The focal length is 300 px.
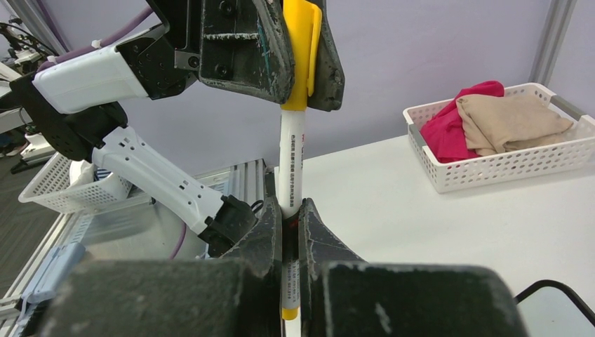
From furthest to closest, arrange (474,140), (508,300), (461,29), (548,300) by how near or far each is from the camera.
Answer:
(461,29) > (474,140) > (548,300) > (508,300)

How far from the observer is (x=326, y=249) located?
0.084m

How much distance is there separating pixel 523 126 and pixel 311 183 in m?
0.427

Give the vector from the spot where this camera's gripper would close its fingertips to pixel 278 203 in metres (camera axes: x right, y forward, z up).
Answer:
(-0.006, -0.016, 0.002)

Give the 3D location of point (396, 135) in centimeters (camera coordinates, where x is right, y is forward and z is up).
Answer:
(27.3, 82.2, 9.3)

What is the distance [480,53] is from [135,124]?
32.77 inches

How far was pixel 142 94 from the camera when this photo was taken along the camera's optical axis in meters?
0.305

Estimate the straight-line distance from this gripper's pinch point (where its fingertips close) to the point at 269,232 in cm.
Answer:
5.2

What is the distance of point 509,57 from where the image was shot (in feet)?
2.338

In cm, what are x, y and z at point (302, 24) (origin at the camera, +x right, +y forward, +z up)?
(0.2, 10.6, 5.1)

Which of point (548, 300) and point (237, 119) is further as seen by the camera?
point (237, 119)

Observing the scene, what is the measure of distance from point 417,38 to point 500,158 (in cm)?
31.4

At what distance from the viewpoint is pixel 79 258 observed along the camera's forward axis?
26.69 inches

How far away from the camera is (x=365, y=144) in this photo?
832 mm

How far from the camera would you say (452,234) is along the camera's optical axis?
20.68 inches

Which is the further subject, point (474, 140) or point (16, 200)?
point (16, 200)

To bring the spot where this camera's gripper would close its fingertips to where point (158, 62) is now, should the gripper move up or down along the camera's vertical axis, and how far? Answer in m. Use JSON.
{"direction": "up", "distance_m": 0.111}

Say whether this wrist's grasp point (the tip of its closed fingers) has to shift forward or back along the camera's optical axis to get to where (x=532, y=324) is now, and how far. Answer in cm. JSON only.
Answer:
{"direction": "forward", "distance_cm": 12.0}

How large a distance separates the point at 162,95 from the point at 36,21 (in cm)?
47.7

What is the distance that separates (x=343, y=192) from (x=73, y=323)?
0.643 m

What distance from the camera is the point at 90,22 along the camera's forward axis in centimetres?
58.3

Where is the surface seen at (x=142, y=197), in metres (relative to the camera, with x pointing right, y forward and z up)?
(-0.413, 0.811, -0.075)

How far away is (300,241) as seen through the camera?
3.60 inches

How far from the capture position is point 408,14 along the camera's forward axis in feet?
2.069

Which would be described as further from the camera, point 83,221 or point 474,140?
point 83,221

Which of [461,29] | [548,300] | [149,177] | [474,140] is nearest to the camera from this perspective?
[548,300]

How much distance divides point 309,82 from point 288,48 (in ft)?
0.046
